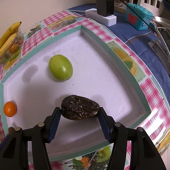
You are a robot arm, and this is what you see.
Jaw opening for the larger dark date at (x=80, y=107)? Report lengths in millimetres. 34 millimetres
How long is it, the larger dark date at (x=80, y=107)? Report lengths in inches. 2.0 inches
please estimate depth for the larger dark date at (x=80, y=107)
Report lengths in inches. 4.2 inches
